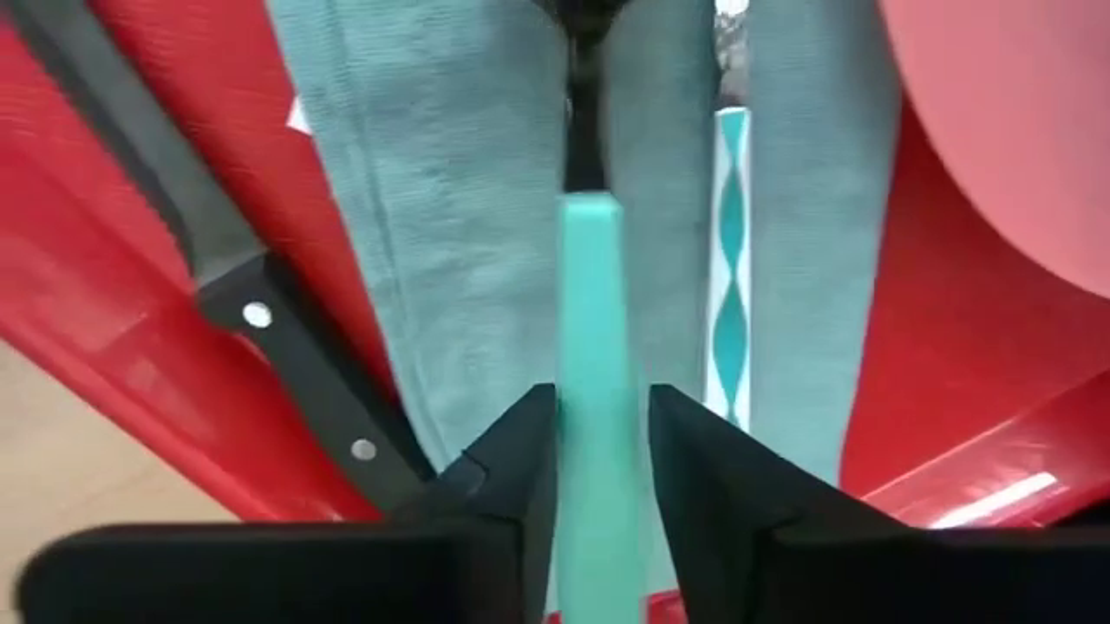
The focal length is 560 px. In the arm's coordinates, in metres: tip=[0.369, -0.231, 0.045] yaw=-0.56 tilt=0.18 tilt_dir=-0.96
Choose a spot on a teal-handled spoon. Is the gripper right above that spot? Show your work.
Teal-handled spoon: at (590, 347)
Going straight down, the gripper lands at: (610, 414)
Gap right in the image ≈ -0.006 m
Gap up in the image ≈ 0.019 m
Image right, in the arm's axes = (cos(yaw), sin(yaw)) = (cos(-0.56), sin(-0.56)) = (0.847, -0.531)
Image up, in the arm's axes = (-sin(yaw), cos(yaw)) = (0.531, 0.847)
Move = gap right · image right + gap up · image up = -0.006 · (0.847, -0.531) + 0.019 · (0.531, 0.847) = (0.005, 0.019) m
Goal = tip + move = (0.369, -0.231) + (0.005, 0.019) = (0.374, -0.212) m
Distance to move = √(0.005² + 0.019²) = 0.01965 m
Lined up (within 0.02 m)? 0.01965 < 0.02, so yes
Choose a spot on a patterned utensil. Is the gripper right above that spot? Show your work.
Patterned utensil: at (732, 260)
Going straight down, the gripper lands at: (610, 414)
Gap right in the image ≈ 0.033 m
Gap up in the image ≈ 0.022 m
Image right, in the arm's axes = (cos(yaw), sin(yaw)) = (cos(-0.56), sin(-0.56)) = (0.847, -0.531)
Image up, in the arm's axes = (-sin(yaw), cos(yaw)) = (0.531, 0.847)
Move = gap right · image right + gap up · image up = 0.033 · (0.847, -0.531) + 0.022 · (0.531, 0.847) = (0.040, 0.001) m
Goal = tip + move = (0.369, -0.231) + (0.040, 0.001) = (0.409, -0.230) m
Distance to move = √(0.040² + 0.001²) = 0.040 m
Lined up (within 0.02 m)? 0.040 ≥ 0.02, so no
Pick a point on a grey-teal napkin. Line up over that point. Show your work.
Grey-teal napkin: at (450, 207)
Going straight down, the gripper lands at: (610, 414)
Gap right in the image ≈ -0.028 m
Gap up in the image ≈ 0.035 m
Image right, in the arm's axes = (cos(yaw), sin(yaw)) = (cos(-0.56), sin(-0.56)) = (0.847, -0.531)
Image up, in the arm's axes = (-sin(yaw), cos(yaw)) = (0.531, 0.847)
Move = gap right · image right + gap up · image up = -0.028 · (0.847, -0.531) + 0.035 · (0.531, 0.847) = (-0.005, 0.045) m
Goal = tip + move = (0.369, -0.231) + (-0.005, 0.045) = (0.364, -0.186) m
Distance to move = √((-0.005)² + 0.045²) = 0.045 m
Lined up before moving (within 0.02 m)? 0.045 ≥ 0.02, so no
